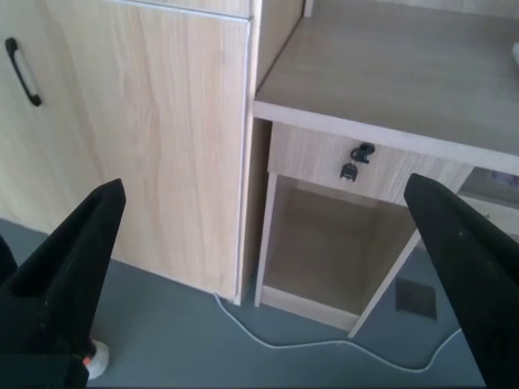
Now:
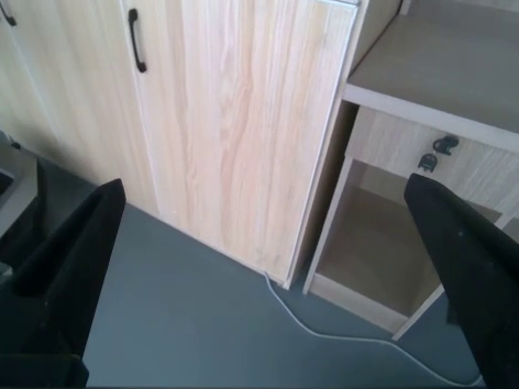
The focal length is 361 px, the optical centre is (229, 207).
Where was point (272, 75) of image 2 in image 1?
[176, 98]
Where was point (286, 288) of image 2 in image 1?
[237, 304]
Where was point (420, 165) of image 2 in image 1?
[342, 175]
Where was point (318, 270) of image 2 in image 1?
[265, 283]
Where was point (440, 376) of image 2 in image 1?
[396, 365]
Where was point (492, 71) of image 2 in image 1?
[397, 71]
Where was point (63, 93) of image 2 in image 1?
out of view
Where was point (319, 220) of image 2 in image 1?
[258, 233]
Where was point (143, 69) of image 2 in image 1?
[37, 103]
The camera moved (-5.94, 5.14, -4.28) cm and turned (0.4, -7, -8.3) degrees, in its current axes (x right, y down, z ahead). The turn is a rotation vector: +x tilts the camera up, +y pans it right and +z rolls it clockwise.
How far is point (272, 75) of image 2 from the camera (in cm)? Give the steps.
Match in image 1: (176, 98)
Lens distortion: small
With the camera's turn undone = (176, 98) rotated by (-0.4, 7, 8.3) degrees = (236, 98)
Disparity in x = 236 - 272 = -36 px
Pixels from centre = 236 - 229 = 7 px
Depth = (focal length · move right - pixels from centre · move ahead) / disparity = (361 · (-5.94) - 7 · (-4.28)) / (-36) = (-2144.34 - (-29.96)) / (-36) = -2114.38 / (-36) = 58.7 cm
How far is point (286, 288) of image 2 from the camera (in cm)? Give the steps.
Match in image 1: (237, 304)
Lens distortion: small
With the camera's turn undone = (237, 304) rotated by (-0.4, 7, 8.3) degrees = (267, 311)
Disparity in y = 311 - 288 = 23 px
Pixels from centre = 311 - 207 = 104 px
Depth = (focal length · move down - pixels from centre · move ahead) / disparity = (361 · 5.14 - 104 · (-4.28)) / 23 = (1855.54 - (-445.12)) / 23 = 2300.66 / 23 = 100.0 cm
